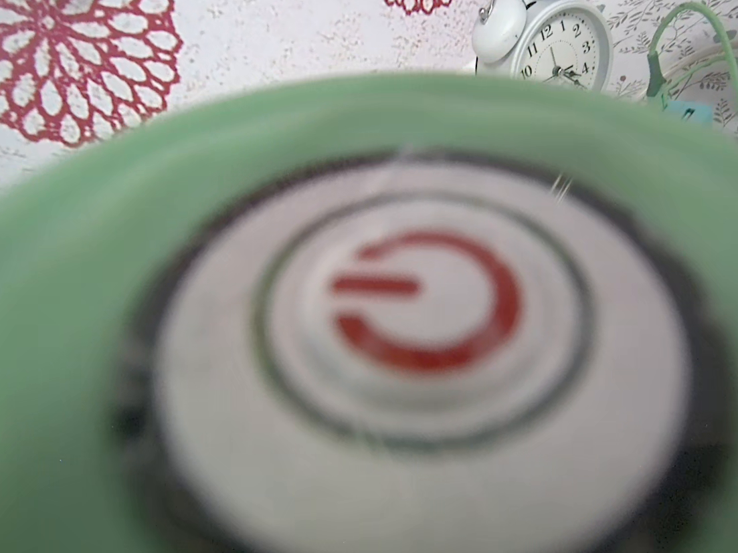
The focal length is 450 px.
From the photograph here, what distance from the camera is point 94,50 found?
0.459 meters

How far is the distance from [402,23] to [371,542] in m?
0.540

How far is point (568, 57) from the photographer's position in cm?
34.9

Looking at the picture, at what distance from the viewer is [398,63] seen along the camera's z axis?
53.5cm

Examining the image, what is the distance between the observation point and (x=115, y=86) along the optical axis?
478mm

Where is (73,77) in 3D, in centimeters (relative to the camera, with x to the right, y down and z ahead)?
(-26.6, -17.1, 46.6)

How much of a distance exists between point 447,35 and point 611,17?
183 millimetres

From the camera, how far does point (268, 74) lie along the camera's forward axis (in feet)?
1.663

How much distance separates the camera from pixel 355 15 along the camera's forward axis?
0.498 metres

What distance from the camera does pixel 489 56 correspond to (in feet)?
1.182

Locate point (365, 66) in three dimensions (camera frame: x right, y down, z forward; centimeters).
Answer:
(0.0, -22.3, 52.8)

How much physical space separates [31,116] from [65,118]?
25mm

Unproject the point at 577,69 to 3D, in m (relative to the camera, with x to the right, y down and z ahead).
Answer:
(0.174, -0.161, 0.357)

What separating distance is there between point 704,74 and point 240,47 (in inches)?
17.27

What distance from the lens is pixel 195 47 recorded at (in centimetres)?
47.8

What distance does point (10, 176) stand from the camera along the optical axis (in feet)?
1.622
